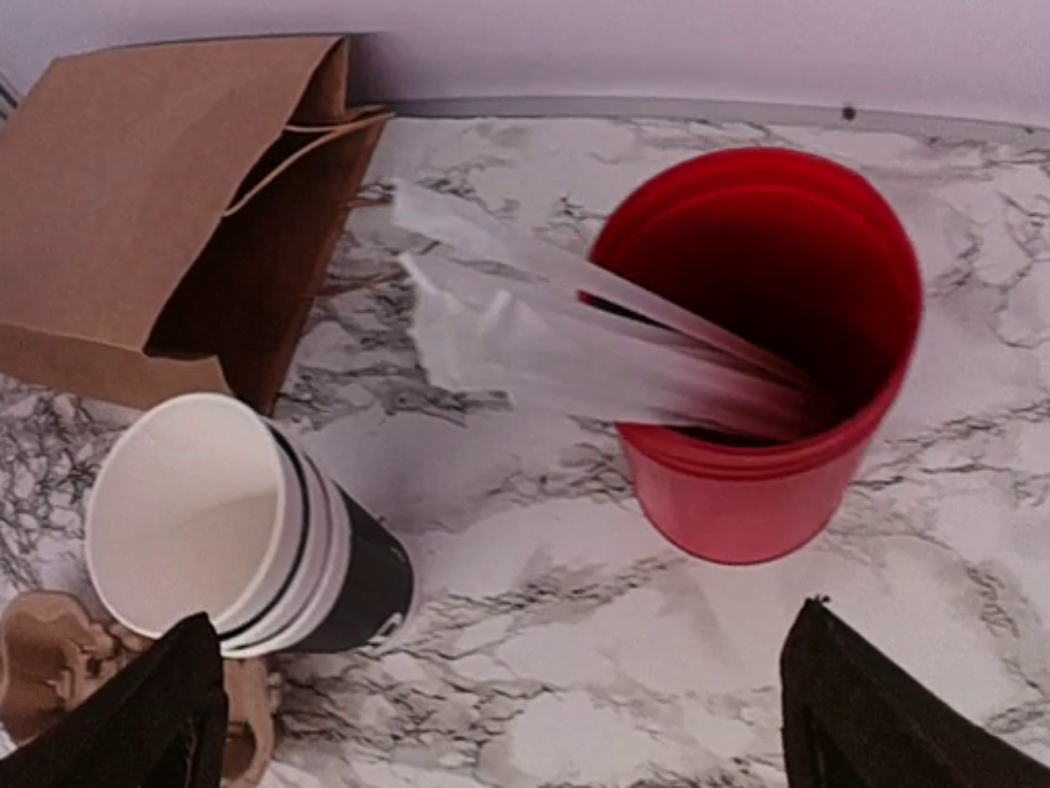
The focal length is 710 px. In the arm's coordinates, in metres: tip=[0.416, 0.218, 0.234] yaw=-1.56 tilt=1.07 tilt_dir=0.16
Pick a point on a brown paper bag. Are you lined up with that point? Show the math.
Brown paper bag: pixel (130, 254)
Going straight down, the gripper lands at: (638, 699)
Error right in the picture ≈ -0.228 m
Error up in the picture ≈ 0.206 m
Picture right, in the arm's axes = (cos(yaw), sin(yaw)) = (cos(-1.56), sin(-1.56)) = (0.011, -1.000)
Picture up, in the arm's axes = (-sin(yaw), cos(yaw)) = (1.000, 0.011)
Move = error right * picture right + error up * picture up = -0.228 * (0.011, -1.000) + 0.206 * (1.000, 0.011) = (0.203, 0.230) m
Target = tip + move = (0.416, 0.218) + (0.203, 0.230) = (0.619, 0.448) m
Distance to move = sqrt(0.203^2 + 0.230^2) = 0.307 m
Lined up (within 0.02 m)? 0.307 >= 0.02, so no
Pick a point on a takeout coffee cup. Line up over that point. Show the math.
Takeout coffee cup: pixel (213, 518)
Going straight down, the gripper lands at: (638, 699)
Error right in the picture ≈ -0.132 m
Error up in the picture ≈ 0.059 m
Picture right, in the arm's axes = (cos(yaw), sin(yaw)) = (cos(-1.56), sin(-1.56)) = (0.011, -1.000)
Picture up, in the arm's axes = (-sin(yaw), cos(yaw)) = (1.000, 0.011)
Move = error right * picture right + error up * picture up = -0.132 * (0.011, -1.000) + 0.059 * (1.000, 0.011) = (0.058, 0.133) m
Target = tip + move = (0.416, 0.218) + (0.058, 0.133) = (0.474, 0.351) m
Distance to move = sqrt(0.058^2 + 0.133^2) = 0.145 m
Lined up already (within 0.02 m)? 0.145 >= 0.02, so no
